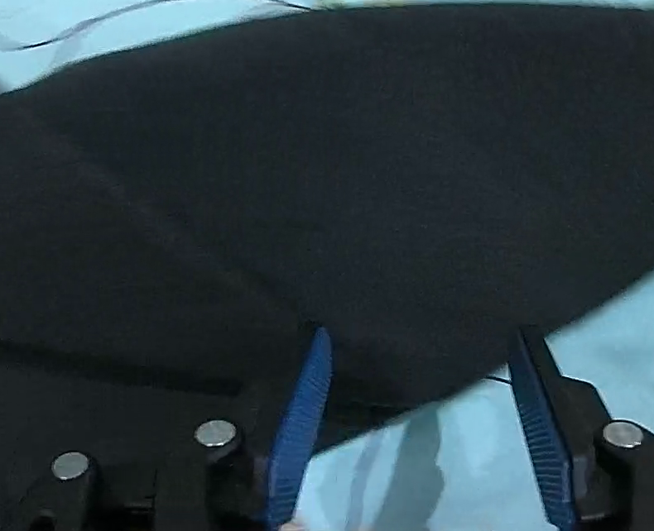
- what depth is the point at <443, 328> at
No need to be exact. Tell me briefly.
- Roughly 7 in.
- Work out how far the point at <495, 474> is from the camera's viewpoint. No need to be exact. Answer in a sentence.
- I'd say 7 in.
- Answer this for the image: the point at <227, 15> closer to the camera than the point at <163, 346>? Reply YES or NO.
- NO
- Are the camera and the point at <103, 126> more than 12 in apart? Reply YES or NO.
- NO
